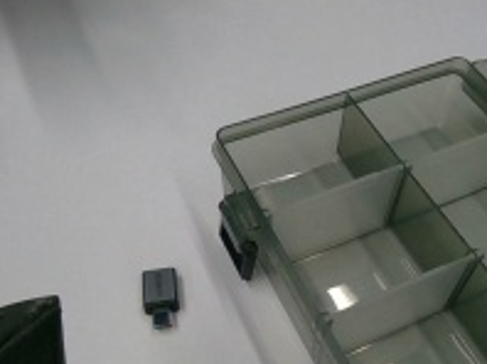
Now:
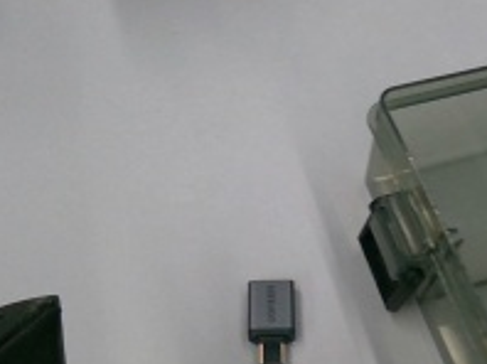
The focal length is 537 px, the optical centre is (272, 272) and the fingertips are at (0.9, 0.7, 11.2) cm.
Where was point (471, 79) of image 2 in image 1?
[278, 118]
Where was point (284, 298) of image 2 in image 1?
[168, 280]
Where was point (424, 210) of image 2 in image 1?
[248, 201]
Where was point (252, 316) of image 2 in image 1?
[145, 294]
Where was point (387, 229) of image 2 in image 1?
[230, 219]
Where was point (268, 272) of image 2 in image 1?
[156, 264]
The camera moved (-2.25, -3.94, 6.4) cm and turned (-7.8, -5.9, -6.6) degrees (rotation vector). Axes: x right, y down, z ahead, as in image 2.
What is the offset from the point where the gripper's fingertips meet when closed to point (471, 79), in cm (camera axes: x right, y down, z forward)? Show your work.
Match in image 1: (278, 118)
Lens distortion: small
Corrected for the turn = (278, 118) rotated by (7.8, 5.9, 6.6) degrees = (358, 39)
Disparity in x = 358 - 471 = -113 px
Pixels from centre = 358 - 272 = 86 px
Depth = (focal length * move right - pixels from centre * move ahead) / disparity = (537 * (-2.25) - 86 * 6.4) / (-113) = (-1208.25 - 550.4) / (-113) = -1758.65 / (-113) = 15.6 cm
Right of the camera = (x - centre x) * depth / focal length = (471 - 272) * 15.6 / 537 = 5.8 cm
Down from the camera = (y - centre y) * depth / focal length = (79 - 272) * 15.6 / 537 = -5.6 cm
From the fingertips = (right, down, depth) - fingertips = (5.8, -5.6, 15.6) - (0.9, 0.7, 11.2) = (4.9, -6.3, 4.4) cm
Between the fingers? no
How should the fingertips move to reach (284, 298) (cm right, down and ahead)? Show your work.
Match in image 1: (168, 280)
Lens distortion: small
Corrected for the turn = (168, 280) rotated by (7.8, 5.9, 6.6) degrees = (228, 198)
Disparity in y = 198 - 298 = -100 px
Pixels from centre = 198 - 272 = -74 px
Depth = (focal length * move down - pixels from centre * move ahead) / disparity = (537 * (-3.94) - (-74) * 6.4) / (-100) = (-2115.78 - (-473.6)) / (-100) = -1642.18 / (-100) = 16.4 cm
Right of the camera = (x - centre x) * depth / focal length = (284 - 272) * 16.4 / 537 = 0.4 cm
Down from the camera = (y - centre y) * depth / focal length = (298 - 272) * 16.4 / 537 = 0.8 cm
From the fingertips = (right, down, depth) - fingertips = (0.4, 0.8, 16.4) - (0.9, 0.7, 11.2) = (-0.5, 0.1, 5.2) cm
Between the fingers? no
